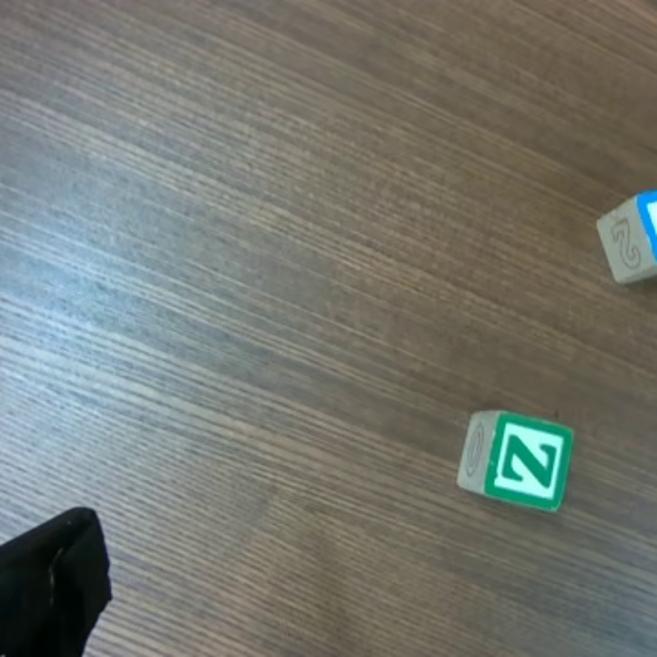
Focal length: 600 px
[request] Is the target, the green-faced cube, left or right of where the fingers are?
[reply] Right.
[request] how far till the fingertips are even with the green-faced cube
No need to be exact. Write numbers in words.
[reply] Ninety-six millimetres.
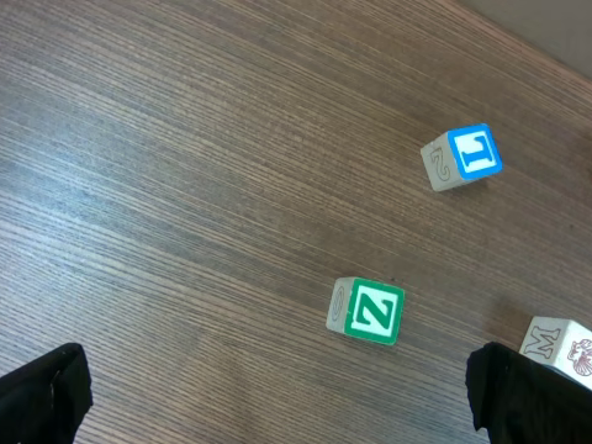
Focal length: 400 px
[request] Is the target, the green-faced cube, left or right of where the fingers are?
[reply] Right.
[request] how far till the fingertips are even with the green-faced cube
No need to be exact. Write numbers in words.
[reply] Ninety-seven millimetres.
